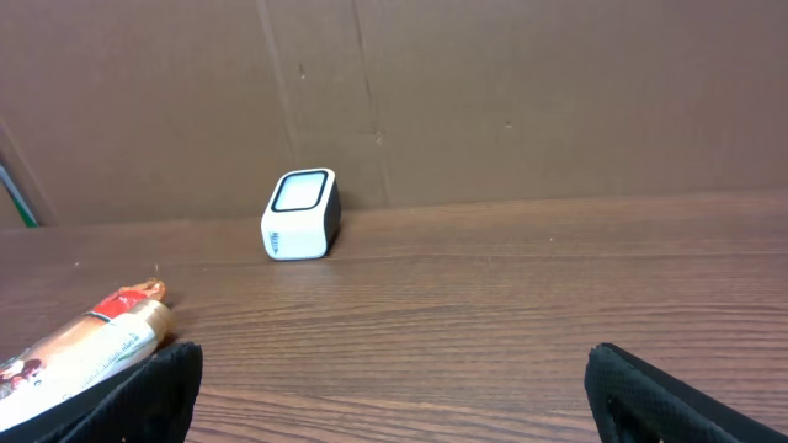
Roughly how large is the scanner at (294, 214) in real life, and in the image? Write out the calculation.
True span ~ 10.6 cm
Edges: (264, 214), (340, 214)
Span in the image = 340 - 264 = 76 px
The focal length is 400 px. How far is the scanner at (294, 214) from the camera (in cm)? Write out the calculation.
Depth = focal length * true span / span in the image = 400 * 10.6 / 76 = 55.8 cm
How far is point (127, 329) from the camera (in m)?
0.378
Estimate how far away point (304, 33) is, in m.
0.577
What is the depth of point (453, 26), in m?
0.528
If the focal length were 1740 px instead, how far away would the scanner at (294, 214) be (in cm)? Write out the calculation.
Depth = focal length * true span / span in the image = 1740 * 10.6 / 76 = 242.7 cm
